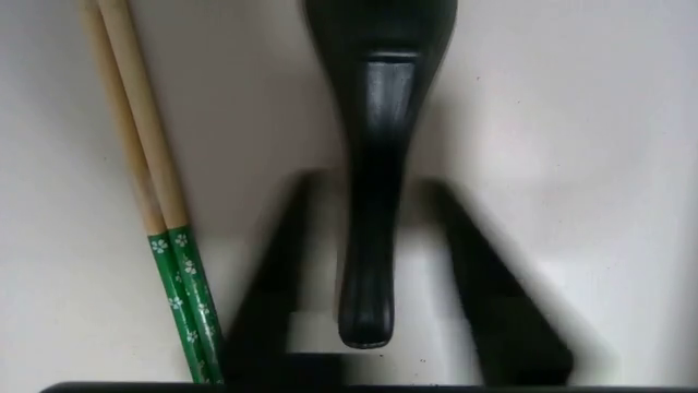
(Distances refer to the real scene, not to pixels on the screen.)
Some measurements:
If I drew a straight line from the spot at column 580, row 221 to the spot at column 40, row 61, how long would it be? Answer: approx 22.8 cm
What's the depth to the spot at column 154, row 108? Answer: Looks like 14.2 cm.
Let me know the depth of the spot at column 83, row 71. Answer: It's 13.6 cm away.
